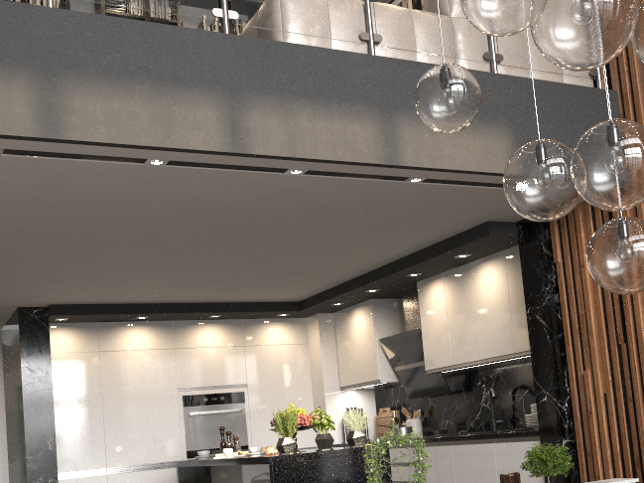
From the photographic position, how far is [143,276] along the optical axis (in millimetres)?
7067

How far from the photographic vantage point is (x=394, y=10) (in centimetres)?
502

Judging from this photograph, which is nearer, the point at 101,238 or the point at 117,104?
the point at 117,104

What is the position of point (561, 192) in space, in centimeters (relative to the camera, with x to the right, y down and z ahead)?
(68, -14, 245)

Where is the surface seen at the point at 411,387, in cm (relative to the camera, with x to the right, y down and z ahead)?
(86, 141, 830)

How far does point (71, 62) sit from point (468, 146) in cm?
213

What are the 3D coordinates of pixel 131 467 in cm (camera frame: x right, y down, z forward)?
(-185, 218, 834)

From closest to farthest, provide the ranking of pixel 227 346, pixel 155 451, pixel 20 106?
pixel 20 106, pixel 155 451, pixel 227 346

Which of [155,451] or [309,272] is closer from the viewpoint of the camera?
[309,272]

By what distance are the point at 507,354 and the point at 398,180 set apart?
2231 mm

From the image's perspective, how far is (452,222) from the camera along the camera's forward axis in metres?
6.08

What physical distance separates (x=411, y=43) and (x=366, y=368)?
431 cm

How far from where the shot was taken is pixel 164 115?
165 inches

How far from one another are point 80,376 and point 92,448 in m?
0.70

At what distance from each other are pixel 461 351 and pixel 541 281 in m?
1.38

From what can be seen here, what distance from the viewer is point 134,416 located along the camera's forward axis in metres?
8.46

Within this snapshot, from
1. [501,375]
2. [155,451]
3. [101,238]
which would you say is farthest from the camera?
[155,451]

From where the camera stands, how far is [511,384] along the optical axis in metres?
7.18

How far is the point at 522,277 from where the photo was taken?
6.14 meters

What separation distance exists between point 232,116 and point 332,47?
0.82m

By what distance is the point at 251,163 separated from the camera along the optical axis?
447 centimetres

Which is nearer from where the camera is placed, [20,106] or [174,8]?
[20,106]

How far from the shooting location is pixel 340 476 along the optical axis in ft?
19.1
